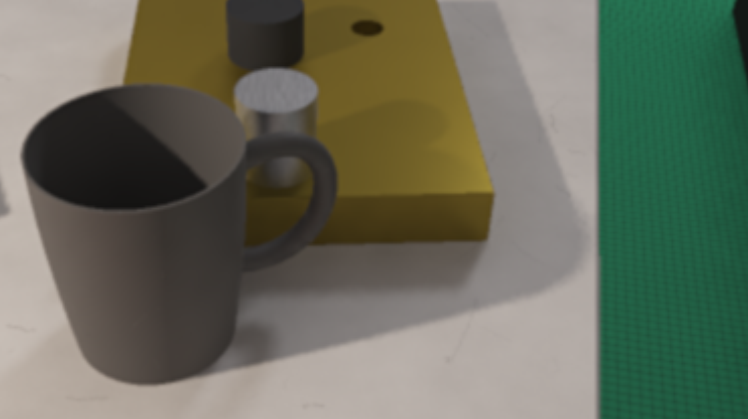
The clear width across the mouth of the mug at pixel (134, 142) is 7.7 centimetres.
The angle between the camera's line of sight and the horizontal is 39 degrees.
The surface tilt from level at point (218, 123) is 89 degrees.
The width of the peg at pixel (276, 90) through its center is 3.5 centimetres.
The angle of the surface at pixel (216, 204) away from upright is 1 degree.
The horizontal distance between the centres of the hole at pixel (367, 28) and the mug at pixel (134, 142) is 22.0 centimetres.
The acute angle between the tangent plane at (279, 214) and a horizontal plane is 90 degrees.
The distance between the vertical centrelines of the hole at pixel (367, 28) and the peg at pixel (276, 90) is 13.3 centimetres.
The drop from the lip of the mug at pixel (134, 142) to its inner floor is 8.7 centimetres.
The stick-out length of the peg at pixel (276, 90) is 3.9 centimetres.
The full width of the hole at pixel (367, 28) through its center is 1.8 centimetres.
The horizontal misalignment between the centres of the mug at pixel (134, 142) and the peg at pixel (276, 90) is 8.8 centimetres.
